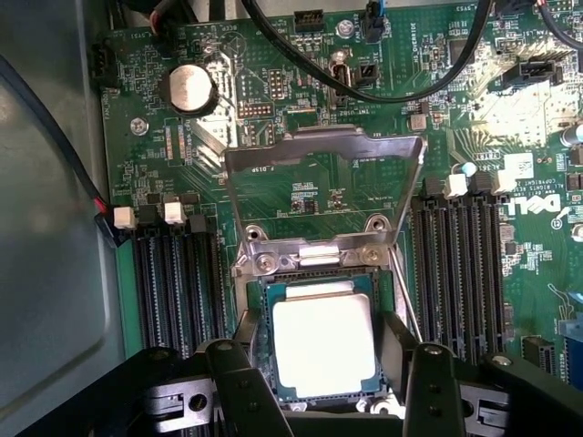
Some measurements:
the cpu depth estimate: 16 cm.
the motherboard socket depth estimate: 16 cm.
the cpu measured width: 4 cm.
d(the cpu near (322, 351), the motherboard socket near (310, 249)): 4 cm.
